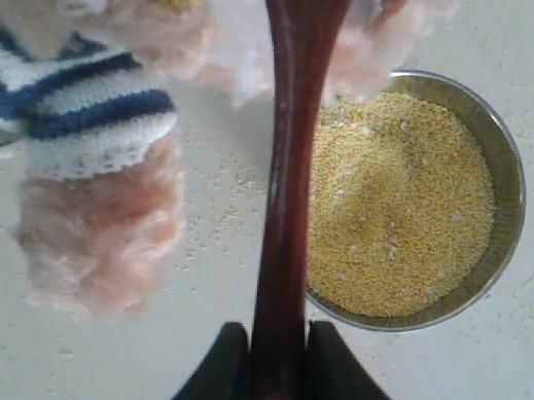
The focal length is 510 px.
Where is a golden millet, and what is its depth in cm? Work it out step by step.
Location: (401, 205)
Endpoints: (399, 314), (404, 94)
Size in the image = √((404 − 399)² + (314 − 94)²) = 220 px
Real size ≈ 12.4 cm
Depth = focal length × real size / size in the image = 510 × 12.4 / 220 = 28.7 cm
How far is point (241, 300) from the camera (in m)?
0.328
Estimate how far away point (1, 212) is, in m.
0.308
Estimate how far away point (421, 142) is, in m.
0.294
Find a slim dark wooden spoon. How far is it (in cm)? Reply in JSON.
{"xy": [306, 26], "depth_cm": 10.6}
